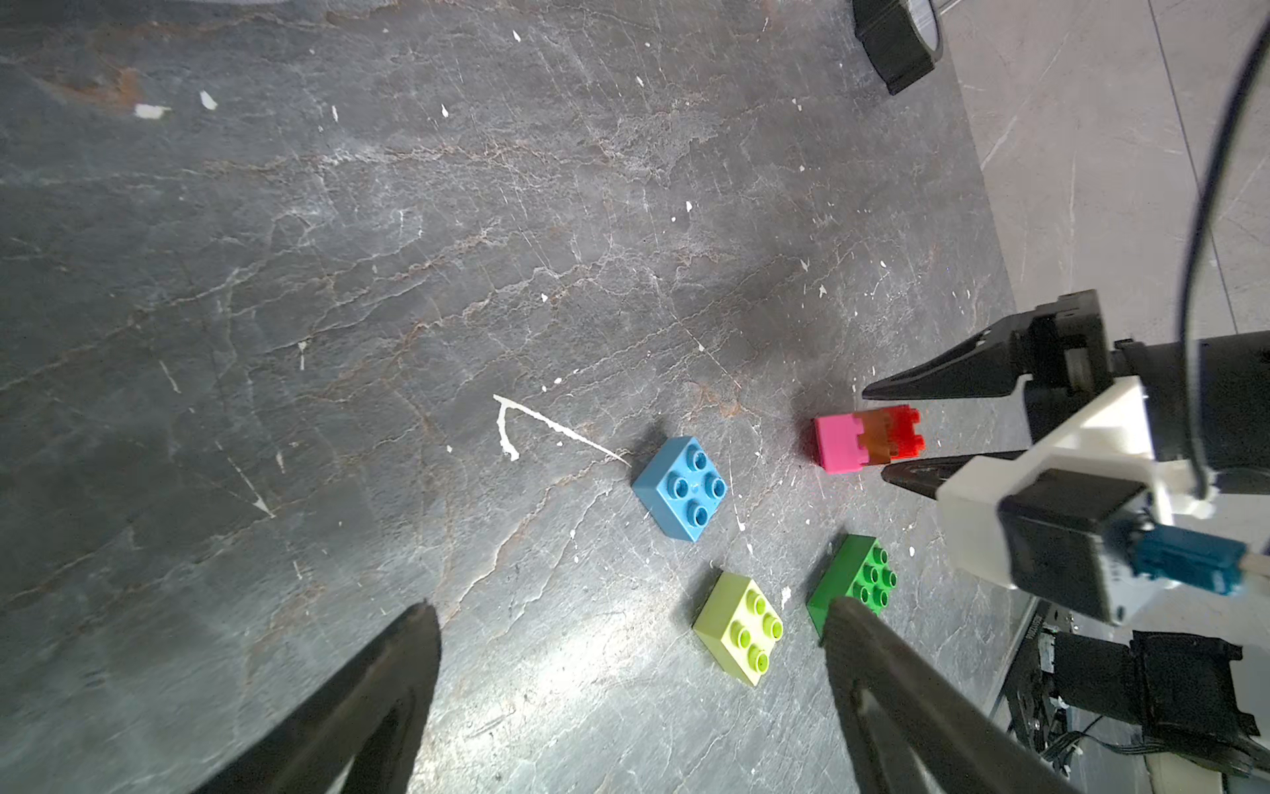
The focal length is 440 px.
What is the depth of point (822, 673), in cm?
26.3
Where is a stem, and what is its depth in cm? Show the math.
Pixel: (868, 441)
Endpoints: (862, 412), (870, 465)
Size in pixels = √((870 - 862)² + (465 - 412)²) = 54 px
Real size ≈ 3.1 cm
Distance from the camera = focal length · real size / size in pixels = 440 · 3.1 / 54 = 25.3 cm
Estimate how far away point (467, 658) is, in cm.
15.4
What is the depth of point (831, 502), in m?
0.295
